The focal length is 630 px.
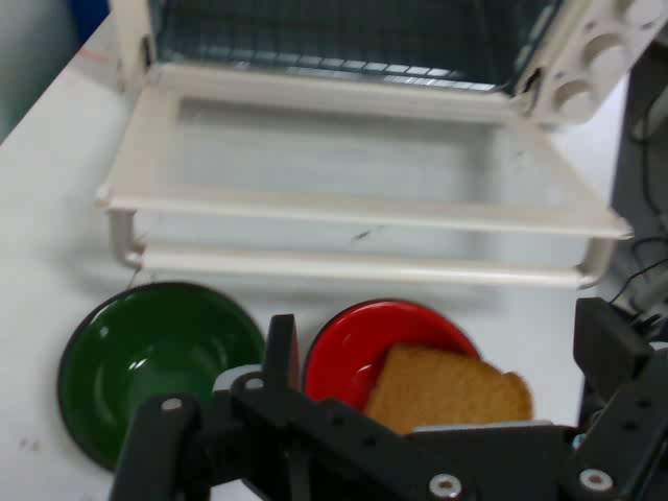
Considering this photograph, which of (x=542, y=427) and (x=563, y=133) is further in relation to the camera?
(x=563, y=133)

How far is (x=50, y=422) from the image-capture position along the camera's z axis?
0.502 m

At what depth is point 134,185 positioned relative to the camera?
18.48 inches

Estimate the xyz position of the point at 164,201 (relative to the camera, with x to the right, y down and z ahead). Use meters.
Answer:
(-0.121, -0.034, 0.449)

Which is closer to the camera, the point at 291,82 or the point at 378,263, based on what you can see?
the point at 378,263

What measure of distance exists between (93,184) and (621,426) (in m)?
0.582

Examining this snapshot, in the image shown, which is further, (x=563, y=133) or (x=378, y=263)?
(x=563, y=133)

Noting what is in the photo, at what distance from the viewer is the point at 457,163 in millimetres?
671

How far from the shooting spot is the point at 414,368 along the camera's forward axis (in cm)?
50.9

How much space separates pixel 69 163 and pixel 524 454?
0.597 metres

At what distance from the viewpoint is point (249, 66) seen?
653 mm

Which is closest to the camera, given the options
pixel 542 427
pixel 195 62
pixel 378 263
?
pixel 542 427

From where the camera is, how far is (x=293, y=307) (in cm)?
56.6

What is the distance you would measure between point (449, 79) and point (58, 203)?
41.2 cm

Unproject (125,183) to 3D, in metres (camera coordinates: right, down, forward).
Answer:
(-0.155, -0.049, 0.470)

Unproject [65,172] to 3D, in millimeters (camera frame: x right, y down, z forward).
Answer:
(-259, -74, 611)

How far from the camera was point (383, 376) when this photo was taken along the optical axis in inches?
20.10

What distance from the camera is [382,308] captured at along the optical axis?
50.9 centimetres

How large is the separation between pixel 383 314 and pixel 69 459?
268mm

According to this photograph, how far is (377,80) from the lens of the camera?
0.667 meters

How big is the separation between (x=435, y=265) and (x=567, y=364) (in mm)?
189

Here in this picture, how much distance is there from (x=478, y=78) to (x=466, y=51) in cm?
3.8

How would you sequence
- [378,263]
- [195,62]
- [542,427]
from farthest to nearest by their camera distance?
[195,62]
[378,263]
[542,427]
